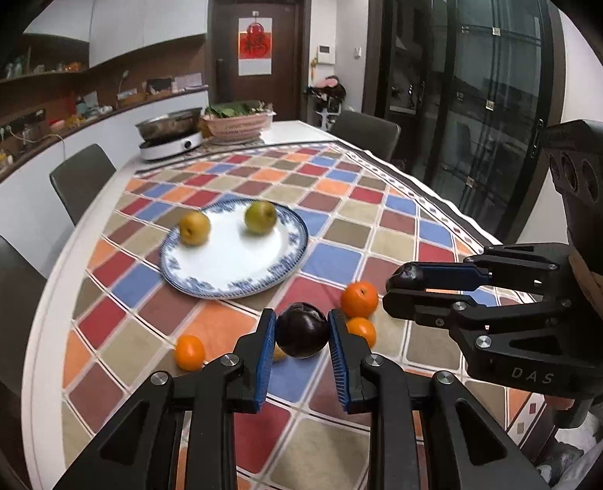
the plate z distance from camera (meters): 0.331
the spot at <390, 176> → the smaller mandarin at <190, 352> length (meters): 0.595
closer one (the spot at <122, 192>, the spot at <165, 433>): spot at <165, 433>
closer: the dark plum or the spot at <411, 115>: dark plum
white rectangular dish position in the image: white rectangular dish not found
